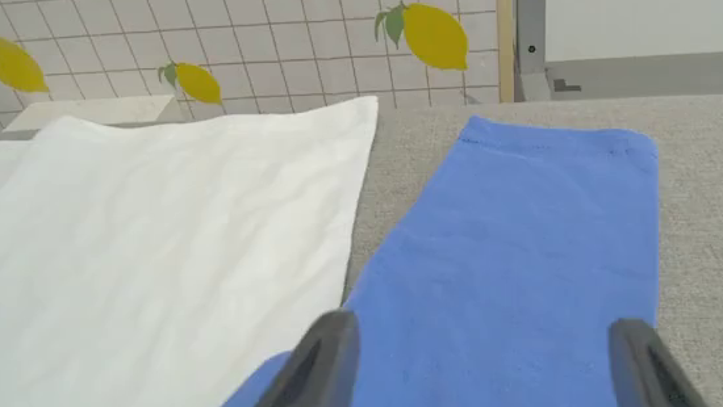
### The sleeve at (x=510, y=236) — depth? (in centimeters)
The distance between the lens and the sleeve at (x=510, y=236) is 26.4 centimeters.

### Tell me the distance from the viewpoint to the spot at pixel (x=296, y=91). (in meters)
The spot at pixel (x=296, y=91) sits 0.946 meters from the camera.

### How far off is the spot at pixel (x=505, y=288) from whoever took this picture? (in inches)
Measured from the camera, the spot at pixel (x=505, y=288) is 9.4 inches away.

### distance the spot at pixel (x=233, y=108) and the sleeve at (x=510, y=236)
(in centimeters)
The 3D distance between the spot at pixel (x=233, y=108) and the sleeve at (x=510, y=236) comes to 77.0 centimeters.

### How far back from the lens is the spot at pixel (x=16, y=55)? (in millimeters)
The spot at pixel (x=16, y=55) sits 985 millimeters from the camera.

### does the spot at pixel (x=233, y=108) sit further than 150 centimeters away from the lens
No

